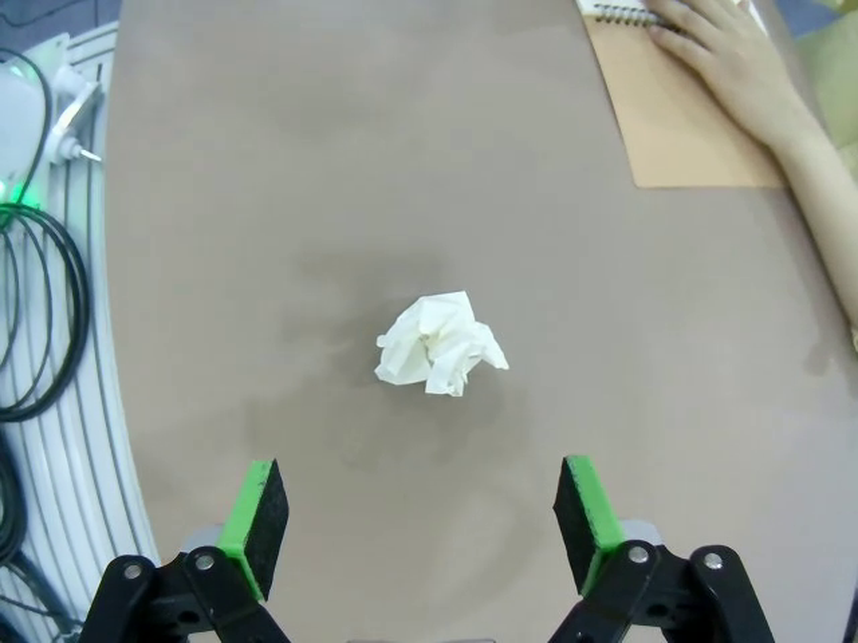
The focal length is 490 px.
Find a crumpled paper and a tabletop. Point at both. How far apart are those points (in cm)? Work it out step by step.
Crumpled paper: pixel (441, 344), depth ≈ 24.5 cm
Tabletop: pixel (268, 201), depth ≈ 26.0 cm
Offset in the image plane ≈ 12.6 cm
Depth offset = 26.0 - 24.5 = 1.5 cm
Distance = √(offset in the image plane² + depth offset²) = √(12.6² + 1.5²) = 12.7 cm
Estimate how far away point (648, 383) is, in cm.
28.3
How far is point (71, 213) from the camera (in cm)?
37.4
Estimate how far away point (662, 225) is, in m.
0.288
